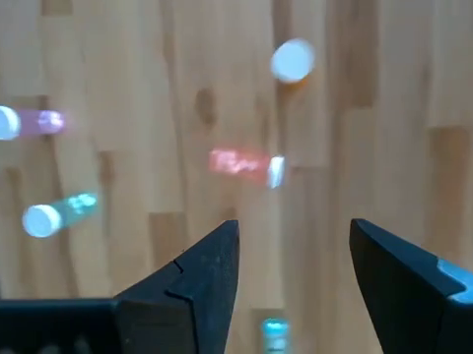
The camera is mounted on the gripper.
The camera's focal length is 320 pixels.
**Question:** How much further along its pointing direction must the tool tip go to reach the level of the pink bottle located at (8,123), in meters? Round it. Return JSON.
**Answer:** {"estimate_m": 0.15}

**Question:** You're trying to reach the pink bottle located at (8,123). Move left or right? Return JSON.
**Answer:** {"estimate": "left"}

